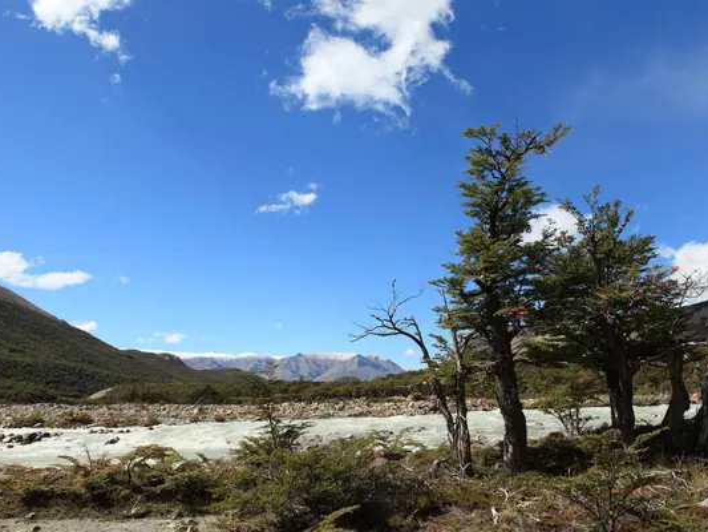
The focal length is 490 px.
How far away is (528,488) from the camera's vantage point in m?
10.8

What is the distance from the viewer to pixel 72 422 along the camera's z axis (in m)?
39.2

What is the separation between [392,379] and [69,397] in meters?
54.6

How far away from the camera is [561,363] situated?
16.9 m

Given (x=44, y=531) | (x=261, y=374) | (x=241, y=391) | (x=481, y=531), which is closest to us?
(x=481, y=531)

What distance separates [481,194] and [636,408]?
28.9 m

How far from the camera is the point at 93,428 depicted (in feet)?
113

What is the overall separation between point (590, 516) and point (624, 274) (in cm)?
863

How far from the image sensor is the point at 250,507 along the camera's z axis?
997 cm

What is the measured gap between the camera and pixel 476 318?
1434 cm

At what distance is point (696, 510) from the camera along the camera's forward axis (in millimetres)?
8376

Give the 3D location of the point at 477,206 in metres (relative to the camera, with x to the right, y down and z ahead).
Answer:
(3.73, -1.78, 14.71)

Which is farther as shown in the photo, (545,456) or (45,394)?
(45,394)

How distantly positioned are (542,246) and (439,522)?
27.4ft

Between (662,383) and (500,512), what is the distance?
40.7 meters

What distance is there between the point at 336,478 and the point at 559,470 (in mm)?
7465

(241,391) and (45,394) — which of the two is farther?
(45,394)

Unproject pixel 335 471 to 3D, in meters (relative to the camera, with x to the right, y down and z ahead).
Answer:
(-0.36, 4.11, 9.87)

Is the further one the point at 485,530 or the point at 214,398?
the point at 214,398

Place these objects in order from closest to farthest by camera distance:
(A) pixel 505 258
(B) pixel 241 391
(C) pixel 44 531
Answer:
(C) pixel 44 531
(A) pixel 505 258
(B) pixel 241 391

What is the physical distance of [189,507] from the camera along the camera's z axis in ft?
37.7

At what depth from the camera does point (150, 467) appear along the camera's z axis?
13058mm

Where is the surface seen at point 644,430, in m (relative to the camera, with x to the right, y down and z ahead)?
(10.33, 5.82, 17.12)
